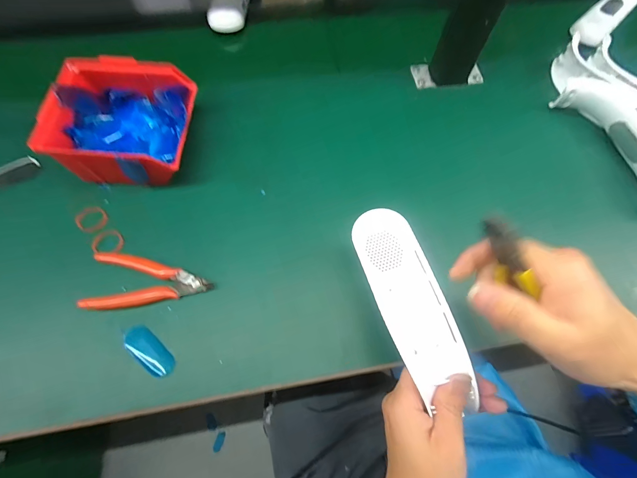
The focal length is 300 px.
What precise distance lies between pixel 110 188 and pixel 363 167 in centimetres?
33.5

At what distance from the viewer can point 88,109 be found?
0.364m

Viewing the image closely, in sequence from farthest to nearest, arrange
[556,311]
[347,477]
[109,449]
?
[109,449] → [347,477] → [556,311]

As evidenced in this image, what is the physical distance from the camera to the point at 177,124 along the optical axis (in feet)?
1.202

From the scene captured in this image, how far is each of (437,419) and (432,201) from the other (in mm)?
345

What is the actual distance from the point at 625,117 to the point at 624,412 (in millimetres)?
353

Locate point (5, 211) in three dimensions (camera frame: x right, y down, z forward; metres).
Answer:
(-0.521, -0.045, 0.530)

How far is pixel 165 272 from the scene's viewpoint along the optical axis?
0.313 m

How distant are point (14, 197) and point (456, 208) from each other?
74.6 cm

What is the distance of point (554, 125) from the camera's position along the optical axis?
1.359 ft

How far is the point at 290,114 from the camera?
0.438 metres

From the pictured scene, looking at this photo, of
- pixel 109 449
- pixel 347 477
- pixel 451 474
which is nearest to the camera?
pixel 451 474

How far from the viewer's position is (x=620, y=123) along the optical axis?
1.232 feet

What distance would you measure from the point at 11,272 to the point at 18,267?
0.011m

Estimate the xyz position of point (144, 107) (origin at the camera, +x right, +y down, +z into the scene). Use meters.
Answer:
(-0.202, -0.153, 0.367)

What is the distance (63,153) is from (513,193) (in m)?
0.564

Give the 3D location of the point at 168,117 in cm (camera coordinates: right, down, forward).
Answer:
(-17.5, -14.2, 36.7)

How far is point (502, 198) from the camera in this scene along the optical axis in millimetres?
459

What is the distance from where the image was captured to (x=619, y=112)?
0.373 m

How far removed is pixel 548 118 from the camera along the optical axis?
1.372 ft

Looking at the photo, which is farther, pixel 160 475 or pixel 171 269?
pixel 160 475

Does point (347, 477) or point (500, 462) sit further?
point (347, 477)

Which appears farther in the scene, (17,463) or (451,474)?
(17,463)
